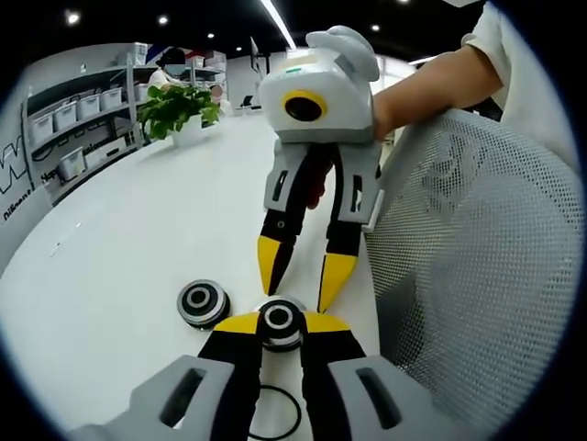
the spot at pixel 183,277 z-depth - 6.7 inches.
camera-to-spot at pixel 130,281 distance - 6.2 inches.
the spot at pixel 291,151 camera range - 6.0 inches.
more distant of the spot at pixel 179,302 / the spot at pixel 272,86 - The spot at pixel 179,302.
the spot at pixel 272,243 depth - 5.8 inches.
camera-to-spot at pixel 428,197 distance - 6.6 inches.
